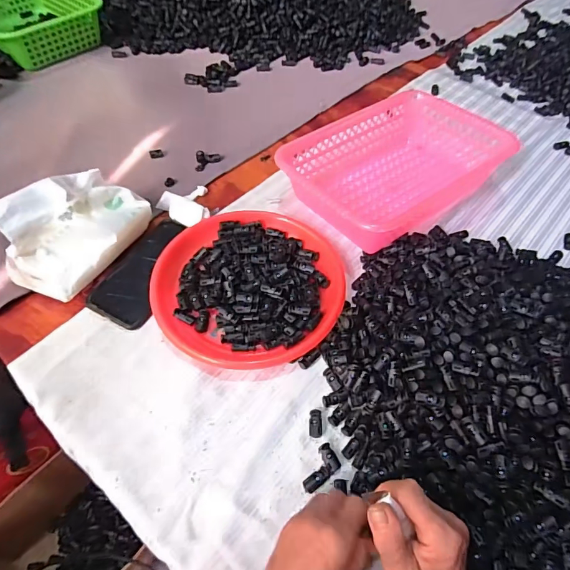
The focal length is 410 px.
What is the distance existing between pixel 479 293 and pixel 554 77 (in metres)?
0.624

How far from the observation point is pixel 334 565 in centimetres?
28.6

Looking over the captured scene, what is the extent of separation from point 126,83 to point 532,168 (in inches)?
28.98

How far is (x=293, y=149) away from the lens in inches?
22.99

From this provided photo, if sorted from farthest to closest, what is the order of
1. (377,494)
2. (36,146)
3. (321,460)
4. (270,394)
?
(36,146), (270,394), (321,460), (377,494)

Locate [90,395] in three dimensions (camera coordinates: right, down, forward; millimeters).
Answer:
(-206, 119, 446)

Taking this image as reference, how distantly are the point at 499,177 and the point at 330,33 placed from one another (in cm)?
48.7

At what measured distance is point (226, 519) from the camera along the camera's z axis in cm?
37.1

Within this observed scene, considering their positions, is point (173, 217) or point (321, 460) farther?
point (173, 217)

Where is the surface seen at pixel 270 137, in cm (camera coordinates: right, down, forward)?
(-2.2, -24.9, 70.9)

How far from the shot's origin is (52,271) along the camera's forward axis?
0.488 metres

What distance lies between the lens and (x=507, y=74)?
833 millimetres

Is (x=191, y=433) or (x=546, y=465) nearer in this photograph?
(x=546, y=465)

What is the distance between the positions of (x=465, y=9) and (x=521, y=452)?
111.1cm

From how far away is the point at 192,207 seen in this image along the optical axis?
581 mm

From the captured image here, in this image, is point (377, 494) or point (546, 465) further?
point (546, 465)

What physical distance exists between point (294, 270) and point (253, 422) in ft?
0.623

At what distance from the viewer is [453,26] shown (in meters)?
0.971

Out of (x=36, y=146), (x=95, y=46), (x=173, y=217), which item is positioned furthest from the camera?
(x=95, y=46)

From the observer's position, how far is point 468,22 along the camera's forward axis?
0.983 m

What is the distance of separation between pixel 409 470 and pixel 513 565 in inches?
4.10

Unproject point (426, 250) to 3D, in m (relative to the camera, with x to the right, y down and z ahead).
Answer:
(0.182, -0.044, 0.512)

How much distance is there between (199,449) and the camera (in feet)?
1.348
